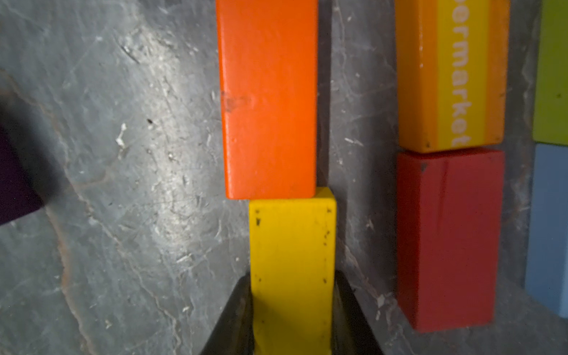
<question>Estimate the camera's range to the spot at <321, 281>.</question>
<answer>approximately 8.5 cm</answer>
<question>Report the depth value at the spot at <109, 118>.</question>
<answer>approximately 8.4 cm</answer>
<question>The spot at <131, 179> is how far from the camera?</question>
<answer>approximately 8.9 cm</answer>
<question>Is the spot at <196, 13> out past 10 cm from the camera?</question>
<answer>no</answer>
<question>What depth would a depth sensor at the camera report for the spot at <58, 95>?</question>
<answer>approximately 8.2 cm</answer>
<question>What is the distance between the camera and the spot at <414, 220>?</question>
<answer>approximately 8.3 cm</answer>
